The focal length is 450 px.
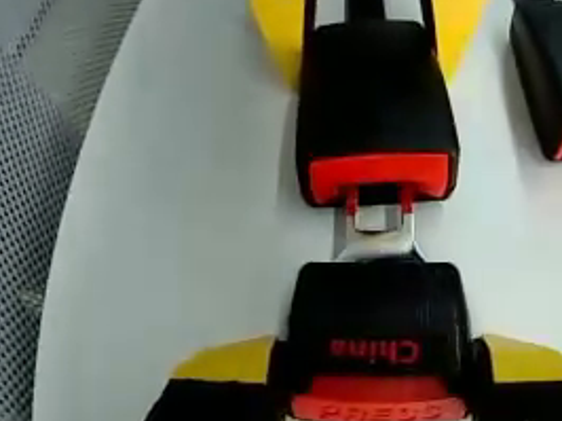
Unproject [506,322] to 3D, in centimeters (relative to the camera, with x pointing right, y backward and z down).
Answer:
(7.0, -12.7, 3.8)

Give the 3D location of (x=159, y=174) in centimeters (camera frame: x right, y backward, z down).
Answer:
(-4.9, -17.6, -1.3)

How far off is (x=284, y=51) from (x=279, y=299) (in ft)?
0.295

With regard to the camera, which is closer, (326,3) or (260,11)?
(260,11)

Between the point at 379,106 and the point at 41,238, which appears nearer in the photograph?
the point at 379,106

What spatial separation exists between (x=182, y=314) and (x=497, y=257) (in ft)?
0.353

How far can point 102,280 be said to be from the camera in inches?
6.27

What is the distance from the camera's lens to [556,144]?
0.449 feet

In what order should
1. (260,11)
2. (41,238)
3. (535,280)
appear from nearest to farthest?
(535,280) → (260,11) → (41,238)

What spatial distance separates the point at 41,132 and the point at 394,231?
0.560 ft

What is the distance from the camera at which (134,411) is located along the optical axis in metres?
0.135

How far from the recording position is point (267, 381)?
92 mm

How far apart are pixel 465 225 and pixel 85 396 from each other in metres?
0.147

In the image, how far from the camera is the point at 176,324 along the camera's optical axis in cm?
14.7

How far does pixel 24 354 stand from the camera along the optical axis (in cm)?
15.8

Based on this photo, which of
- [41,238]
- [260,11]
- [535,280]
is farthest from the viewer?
[41,238]

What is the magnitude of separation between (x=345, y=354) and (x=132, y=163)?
0.119 m

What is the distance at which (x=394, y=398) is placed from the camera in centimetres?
10.4

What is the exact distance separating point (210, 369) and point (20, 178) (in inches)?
5.62

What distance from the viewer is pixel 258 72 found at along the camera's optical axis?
0.632 feet

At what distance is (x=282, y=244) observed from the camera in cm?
15.4

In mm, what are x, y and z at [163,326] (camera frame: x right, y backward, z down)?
(-41, -147, 40)

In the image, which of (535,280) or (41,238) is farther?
(41,238)
